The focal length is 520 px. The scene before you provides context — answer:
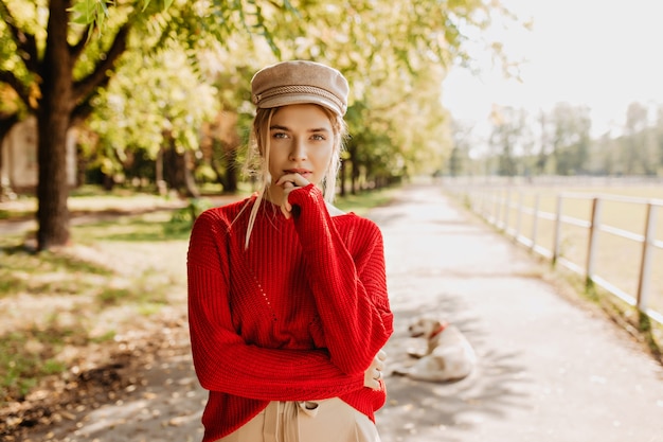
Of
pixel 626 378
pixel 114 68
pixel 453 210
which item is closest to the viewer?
pixel 626 378

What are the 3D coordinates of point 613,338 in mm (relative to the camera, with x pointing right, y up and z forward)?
(2882, -1200, 5340)

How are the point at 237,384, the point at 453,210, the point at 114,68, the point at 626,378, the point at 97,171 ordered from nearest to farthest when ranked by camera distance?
the point at 237,384 → the point at 626,378 → the point at 114,68 → the point at 453,210 → the point at 97,171

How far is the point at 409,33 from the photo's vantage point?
22.0 ft

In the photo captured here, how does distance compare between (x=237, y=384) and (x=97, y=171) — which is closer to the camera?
(x=237, y=384)

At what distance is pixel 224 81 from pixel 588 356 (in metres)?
13.5

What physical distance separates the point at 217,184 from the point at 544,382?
4657 cm

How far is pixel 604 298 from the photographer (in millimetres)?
6625

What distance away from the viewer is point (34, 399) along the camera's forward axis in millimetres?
4105

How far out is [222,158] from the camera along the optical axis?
2186 mm

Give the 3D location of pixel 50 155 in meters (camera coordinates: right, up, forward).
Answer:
(-4.49, 1.05, 8.35)

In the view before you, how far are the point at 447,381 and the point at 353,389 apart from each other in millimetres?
3060

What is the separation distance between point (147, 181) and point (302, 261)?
43.9 m

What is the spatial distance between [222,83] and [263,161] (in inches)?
597

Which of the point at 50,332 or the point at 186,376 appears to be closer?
the point at 186,376

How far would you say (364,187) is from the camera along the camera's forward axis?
5569cm

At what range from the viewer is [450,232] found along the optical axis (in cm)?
1461

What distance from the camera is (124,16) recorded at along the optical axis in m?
7.70

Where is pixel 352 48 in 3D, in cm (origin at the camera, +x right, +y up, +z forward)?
(29, 244, 739)

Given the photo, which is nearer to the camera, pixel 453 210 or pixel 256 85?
pixel 256 85

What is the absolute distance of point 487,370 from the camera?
14.9ft

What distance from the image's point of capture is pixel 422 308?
21.8 ft

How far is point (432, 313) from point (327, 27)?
13.2 feet
